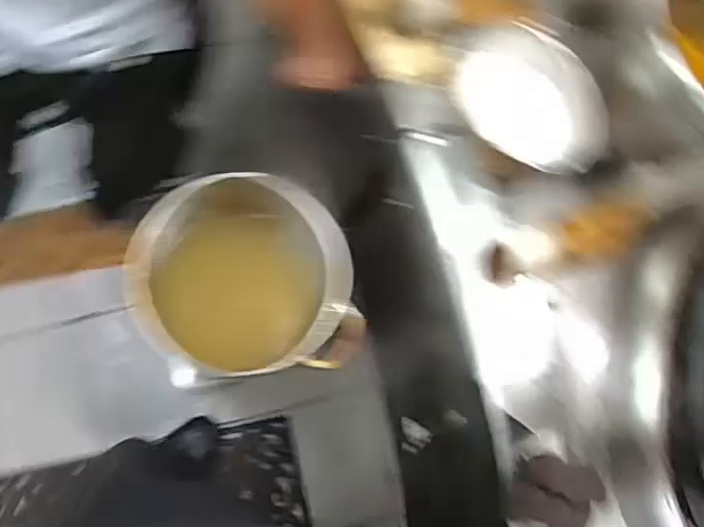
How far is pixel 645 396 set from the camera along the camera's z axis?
0.67 m

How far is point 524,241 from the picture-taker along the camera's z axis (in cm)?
69.8

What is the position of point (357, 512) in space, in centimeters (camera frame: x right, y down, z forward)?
(3.4, 54.1, 132.3)

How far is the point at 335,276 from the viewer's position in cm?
82.3

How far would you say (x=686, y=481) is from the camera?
2.077 ft

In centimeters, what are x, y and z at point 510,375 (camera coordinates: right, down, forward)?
(18.1, 11.7, 68.1)

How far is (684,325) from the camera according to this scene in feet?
2.21

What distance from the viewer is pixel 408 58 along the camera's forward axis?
26.78 inches

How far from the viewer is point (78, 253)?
1381 mm

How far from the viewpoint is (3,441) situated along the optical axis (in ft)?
3.94

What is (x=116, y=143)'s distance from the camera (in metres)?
1.23

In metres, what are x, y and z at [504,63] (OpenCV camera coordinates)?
(0.178, -0.216, 0.658)
